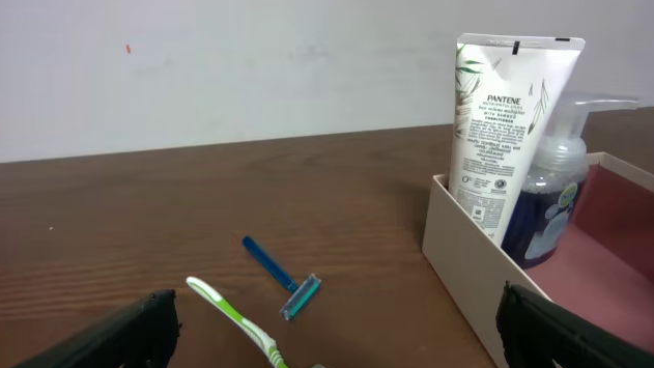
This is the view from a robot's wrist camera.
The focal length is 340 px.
Point (629, 156): less than 30 inches from camera? Format: JSON

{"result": true}

Point (311, 138): less than 40 inches from camera? Format: JSON

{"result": true}

Point (344, 103): less than 10 inches from camera? Format: JSON

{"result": false}

Point (434, 111): less than 50 inches from camera? Format: JSON

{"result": true}

Point (145, 342): less than 1.5 inches from camera? Format: JSON

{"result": false}

Point (441, 209): less than 8 inches from camera? Format: JSON

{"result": false}

Please report the distance between the lens and point (278, 259). [inches] Format: JSON

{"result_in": 13.8}

